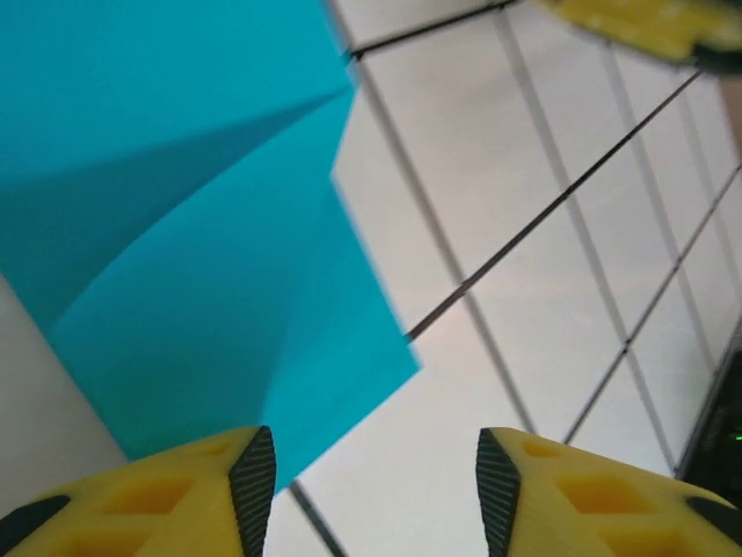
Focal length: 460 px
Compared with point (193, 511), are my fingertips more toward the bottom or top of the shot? Top.
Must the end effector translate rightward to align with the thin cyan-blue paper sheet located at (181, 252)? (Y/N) N.
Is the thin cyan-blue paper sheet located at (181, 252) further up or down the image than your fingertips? Up.
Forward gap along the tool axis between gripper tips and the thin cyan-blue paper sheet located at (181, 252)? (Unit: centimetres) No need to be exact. 4 centimetres.
